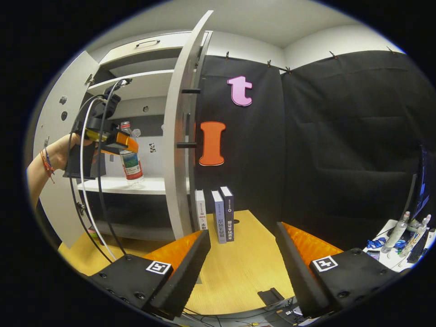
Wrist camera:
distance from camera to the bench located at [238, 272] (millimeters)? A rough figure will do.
about 394 mm
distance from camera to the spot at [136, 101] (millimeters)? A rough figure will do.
about 654 mm
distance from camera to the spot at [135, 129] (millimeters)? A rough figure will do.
about 671 mm
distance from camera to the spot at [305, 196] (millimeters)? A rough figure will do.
about 890 mm
